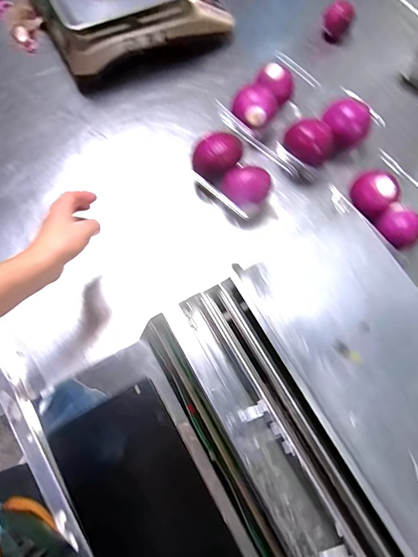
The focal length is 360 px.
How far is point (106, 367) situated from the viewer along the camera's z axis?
0.425 metres

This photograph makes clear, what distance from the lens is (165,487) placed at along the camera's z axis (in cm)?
71.3

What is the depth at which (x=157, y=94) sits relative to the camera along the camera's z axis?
0.705 metres

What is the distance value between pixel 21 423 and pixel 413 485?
44.9 centimetres

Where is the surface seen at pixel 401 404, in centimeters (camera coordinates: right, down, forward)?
(19.6, 12.8, 37.1)

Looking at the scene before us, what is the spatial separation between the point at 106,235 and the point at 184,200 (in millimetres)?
150

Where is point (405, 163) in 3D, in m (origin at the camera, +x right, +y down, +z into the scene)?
(0.414, -0.242, 0.768)

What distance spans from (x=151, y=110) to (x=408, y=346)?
0.596 metres

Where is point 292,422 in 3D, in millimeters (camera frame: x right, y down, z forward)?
(83, 144, 365)

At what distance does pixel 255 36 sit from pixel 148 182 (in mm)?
660

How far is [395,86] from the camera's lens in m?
0.761

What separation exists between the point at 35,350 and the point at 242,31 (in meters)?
0.983

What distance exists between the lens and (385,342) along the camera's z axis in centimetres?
41.7

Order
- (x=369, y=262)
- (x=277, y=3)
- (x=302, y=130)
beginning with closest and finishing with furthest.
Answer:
(x=369, y=262) < (x=302, y=130) < (x=277, y=3)

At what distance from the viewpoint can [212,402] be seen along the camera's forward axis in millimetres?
360

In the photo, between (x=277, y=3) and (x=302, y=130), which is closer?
(x=302, y=130)

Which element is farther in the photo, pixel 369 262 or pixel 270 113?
pixel 270 113

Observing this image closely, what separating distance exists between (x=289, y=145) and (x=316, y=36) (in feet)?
1.915

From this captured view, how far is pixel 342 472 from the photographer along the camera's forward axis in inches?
13.60

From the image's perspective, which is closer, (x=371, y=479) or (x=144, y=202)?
(x=371, y=479)

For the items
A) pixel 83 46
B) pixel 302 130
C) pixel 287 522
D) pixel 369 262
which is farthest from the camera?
pixel 83 46

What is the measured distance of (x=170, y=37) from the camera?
69.5cm

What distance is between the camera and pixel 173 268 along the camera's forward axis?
0.615m
